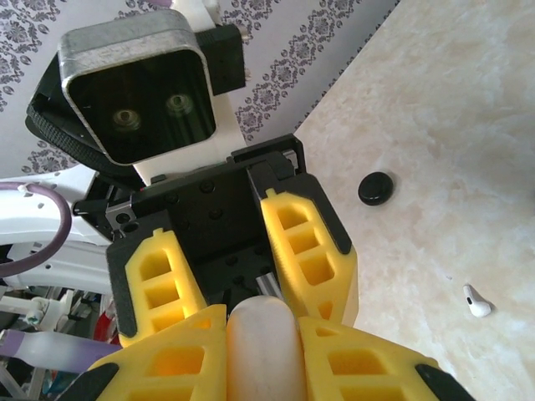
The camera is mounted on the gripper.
(1) If a hook dragged the whitish earbud at (477, 303) horizontally until it reached the nearer side edge of the picture, would it move left or right? Format: JSON
Solution: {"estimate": "right"}
(2) To reach the whitish earbud at (477, 303) from the image centre, should the gripper move away from or towards the image's right edge? Format: JSON
Solution: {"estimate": "towards"}
